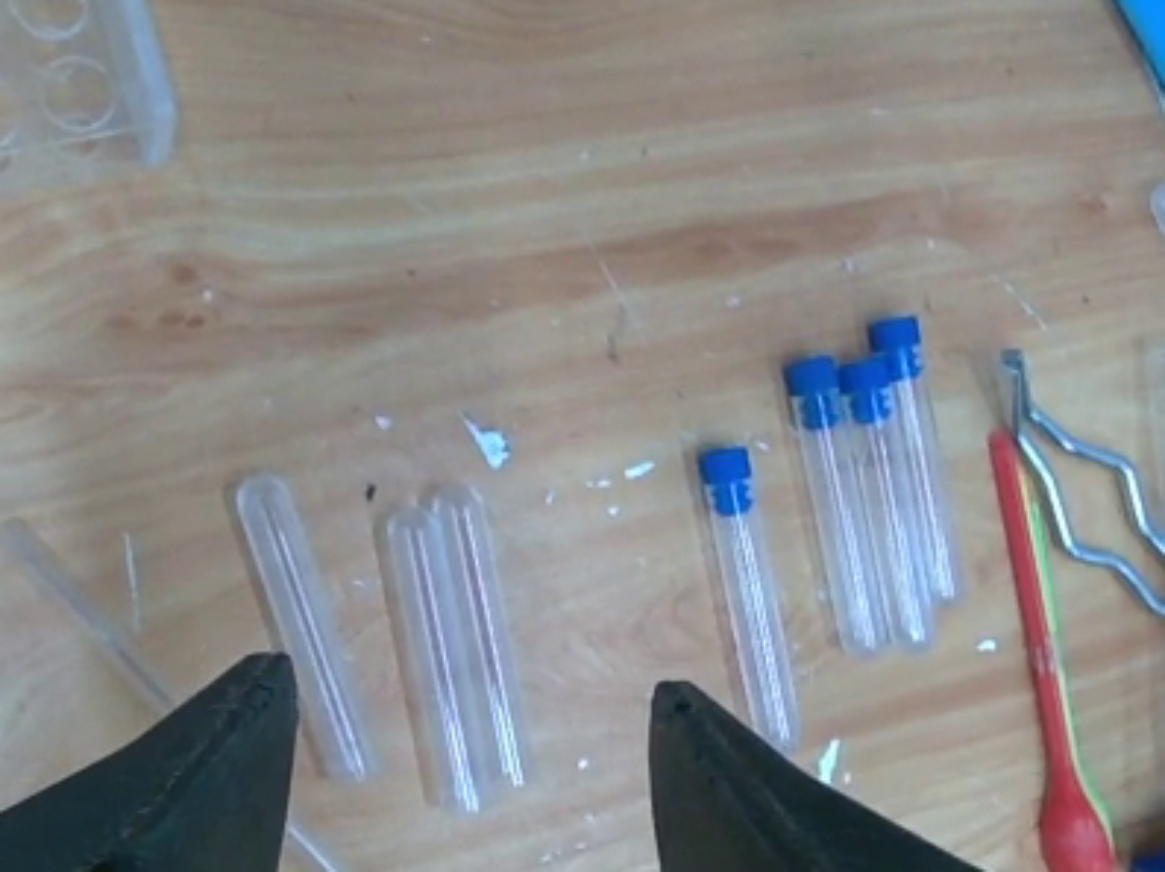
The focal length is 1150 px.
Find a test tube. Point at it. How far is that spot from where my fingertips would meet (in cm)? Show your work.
Where the fingertips would meet: pixel (467, 690), depth ≈ 14.9 cm
Test tube: pixel (896, 339), depth ≈ 31.9 cm
Forward = object depth − fingertip depth = 31.9 − 14.9 = 17.0 cm
Right of the fingertips ≈ 11.9 cm
Down from the fingertips ≈ -7.7 cm
Straight-line distance = √(forward² + right² + down²) = √(17.0² + 11.9² + (-7.7)²) = 22.1 cm
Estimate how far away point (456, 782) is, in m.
0.291
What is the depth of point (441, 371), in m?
0.288
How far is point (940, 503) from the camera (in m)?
0.332
